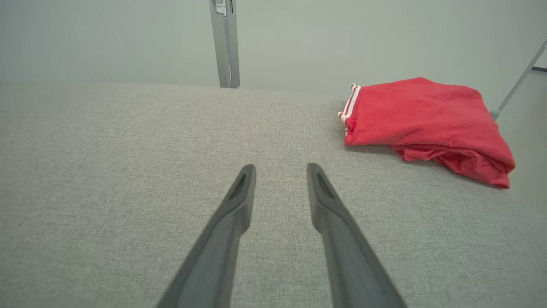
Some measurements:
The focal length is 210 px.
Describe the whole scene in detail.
A flat surface covered in grey, textured material fills most of the view, with a pale wall or panel and a metal upright behind it. A bundle of red fabric with white stripes at one edge lies towards the right. Two dark gripper fingers reach in from the bottom of the picture.
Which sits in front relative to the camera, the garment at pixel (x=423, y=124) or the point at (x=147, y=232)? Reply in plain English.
The closer one is the point at (x=147, y=232).
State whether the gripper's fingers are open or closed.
The gripper's fingers are open, with a gap between them.
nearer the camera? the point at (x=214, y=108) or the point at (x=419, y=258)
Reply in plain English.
That would be the point at (x=419, y=258).
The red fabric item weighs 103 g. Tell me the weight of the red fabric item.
103 g
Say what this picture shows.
A two-fingered gripper is held over a grey surface on which a folded piece of red fabric with white stripes is lying.
